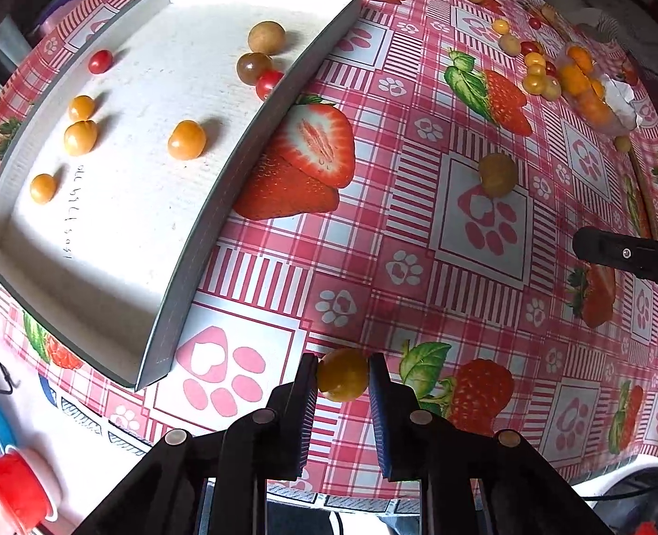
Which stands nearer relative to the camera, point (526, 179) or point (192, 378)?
point (192, 378)

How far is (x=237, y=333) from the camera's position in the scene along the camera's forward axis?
13.2 centimetres

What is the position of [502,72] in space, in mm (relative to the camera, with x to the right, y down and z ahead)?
(155, -184, 186)

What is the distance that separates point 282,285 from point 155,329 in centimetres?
6.3

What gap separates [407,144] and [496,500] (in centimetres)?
17.2

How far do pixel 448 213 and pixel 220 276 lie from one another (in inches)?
5.00

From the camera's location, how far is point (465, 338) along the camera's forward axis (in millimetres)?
142

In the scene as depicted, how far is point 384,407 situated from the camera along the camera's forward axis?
0.077 meters

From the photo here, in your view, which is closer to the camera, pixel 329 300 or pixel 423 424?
pixel 423 424

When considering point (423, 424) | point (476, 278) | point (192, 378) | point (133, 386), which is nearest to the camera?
point (423, 424)

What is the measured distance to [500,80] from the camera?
0.599 ft

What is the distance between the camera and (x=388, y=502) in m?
0.118

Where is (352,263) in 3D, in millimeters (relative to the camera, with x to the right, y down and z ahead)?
(12, -2, 143)

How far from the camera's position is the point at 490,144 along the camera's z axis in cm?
16.6

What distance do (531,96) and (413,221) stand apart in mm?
200

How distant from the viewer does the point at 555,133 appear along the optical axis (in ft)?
0.592

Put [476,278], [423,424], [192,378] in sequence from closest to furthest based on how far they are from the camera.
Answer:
1. [423,424]
2. [192,378]
3. [476,278]

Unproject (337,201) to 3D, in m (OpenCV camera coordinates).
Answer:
(0.004, -0.034, 0.147)

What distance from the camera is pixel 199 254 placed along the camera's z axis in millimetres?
118

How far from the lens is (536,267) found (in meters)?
0.154

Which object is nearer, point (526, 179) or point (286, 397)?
point (286, 397)

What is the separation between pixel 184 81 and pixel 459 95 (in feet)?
0.632

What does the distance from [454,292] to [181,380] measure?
15.0 cm
